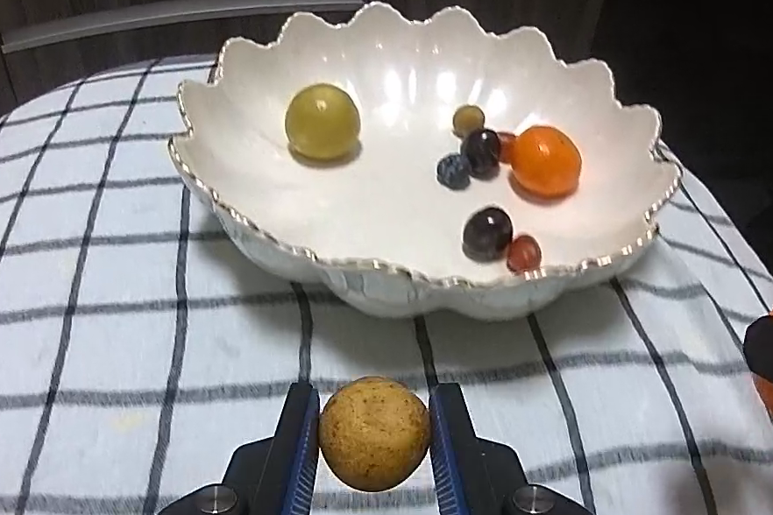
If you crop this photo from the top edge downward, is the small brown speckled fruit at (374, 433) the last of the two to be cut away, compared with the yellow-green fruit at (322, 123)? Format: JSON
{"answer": "yes"}
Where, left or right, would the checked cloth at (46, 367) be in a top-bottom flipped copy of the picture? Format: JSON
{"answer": "left"}
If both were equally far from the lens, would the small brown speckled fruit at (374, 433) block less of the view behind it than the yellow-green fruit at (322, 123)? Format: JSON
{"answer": "yes"}
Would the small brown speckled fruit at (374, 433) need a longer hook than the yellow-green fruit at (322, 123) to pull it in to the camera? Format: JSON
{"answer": "no"}
